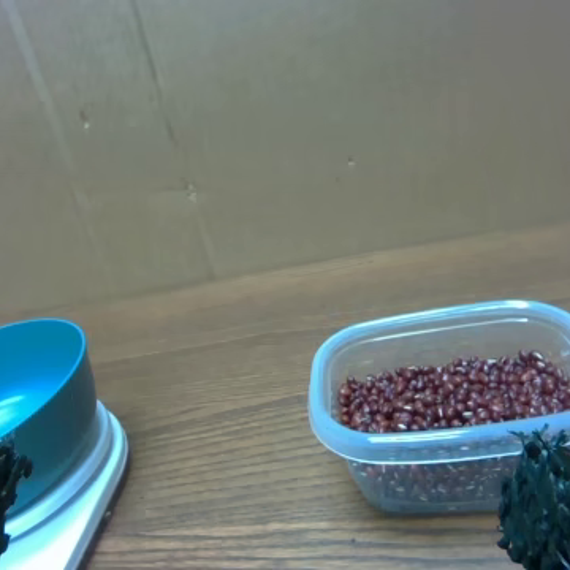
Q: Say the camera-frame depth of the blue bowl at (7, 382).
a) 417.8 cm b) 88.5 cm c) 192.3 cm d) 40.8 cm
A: d)
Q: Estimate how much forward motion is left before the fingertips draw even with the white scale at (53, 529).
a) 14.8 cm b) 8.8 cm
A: a)
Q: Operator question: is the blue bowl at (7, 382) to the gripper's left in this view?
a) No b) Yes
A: b)
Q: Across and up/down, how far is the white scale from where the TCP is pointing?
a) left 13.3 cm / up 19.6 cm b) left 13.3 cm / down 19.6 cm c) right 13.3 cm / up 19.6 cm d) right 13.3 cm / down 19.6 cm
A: b)
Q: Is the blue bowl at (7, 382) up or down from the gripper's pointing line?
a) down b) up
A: a)
